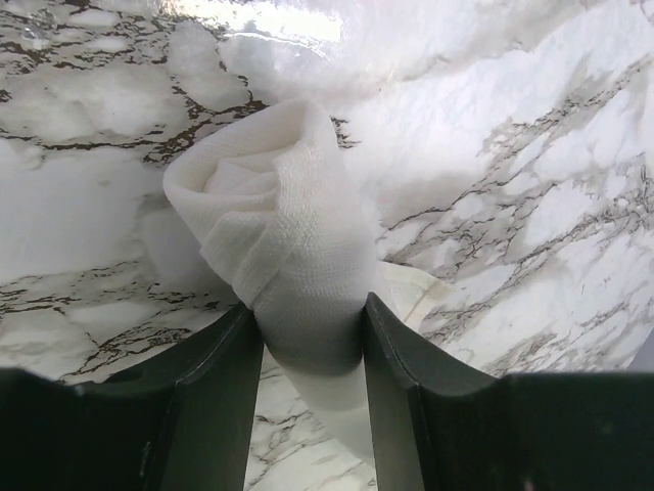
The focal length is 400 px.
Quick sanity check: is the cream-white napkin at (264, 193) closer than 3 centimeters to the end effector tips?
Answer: no
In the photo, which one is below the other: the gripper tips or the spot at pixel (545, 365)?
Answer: the spot at pixel (545, 365)
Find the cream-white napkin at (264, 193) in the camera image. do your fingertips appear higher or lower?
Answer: lower
